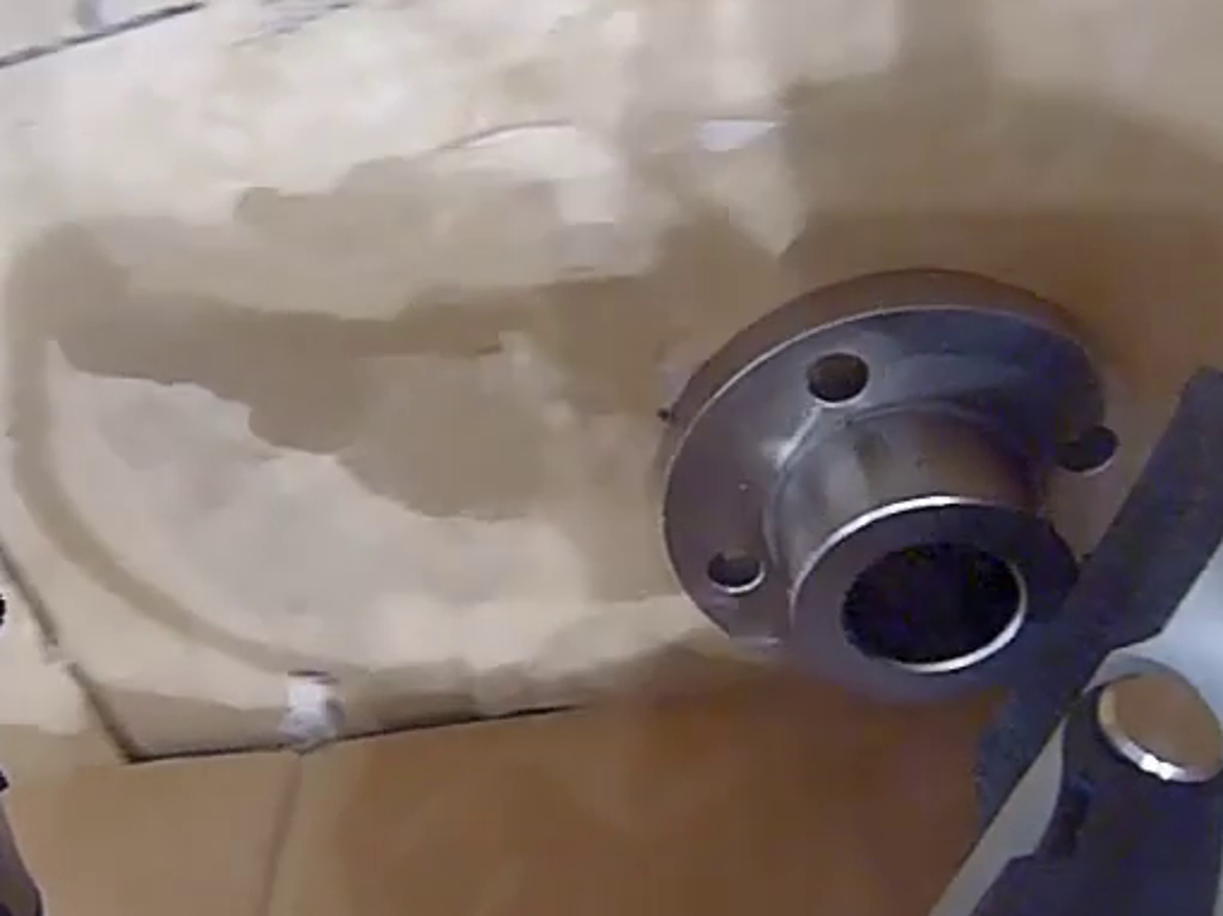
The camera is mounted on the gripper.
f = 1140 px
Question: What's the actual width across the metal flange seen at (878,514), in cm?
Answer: 4 centimeters

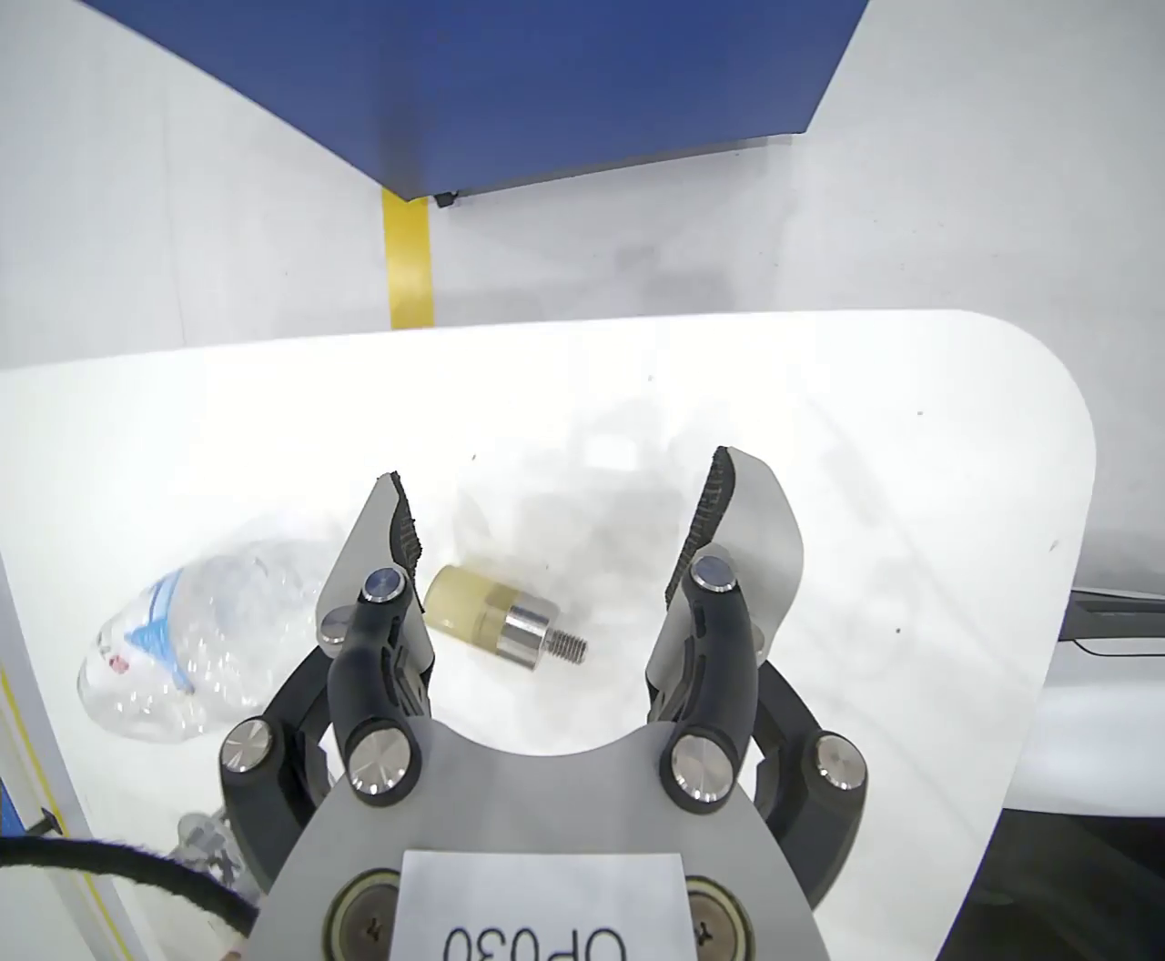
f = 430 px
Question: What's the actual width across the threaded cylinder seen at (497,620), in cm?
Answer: 2 centimeters

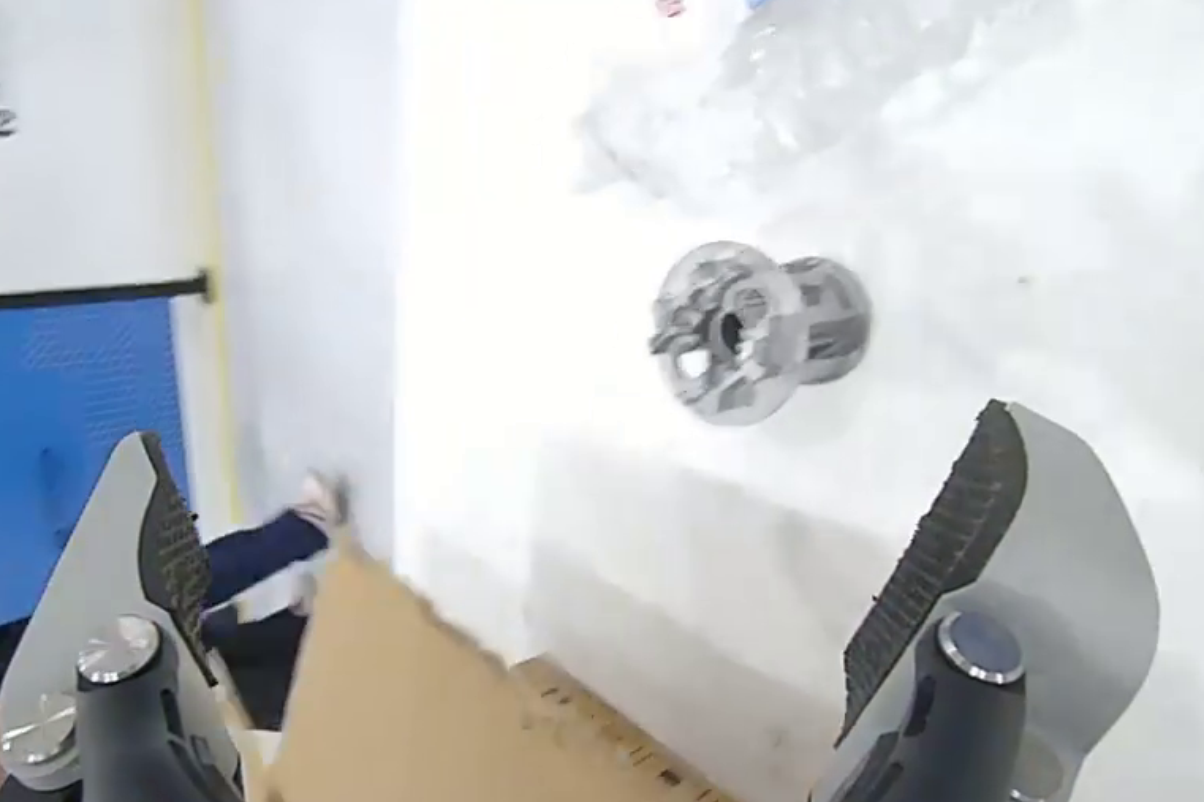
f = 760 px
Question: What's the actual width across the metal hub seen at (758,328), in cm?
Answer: 5 centimeters

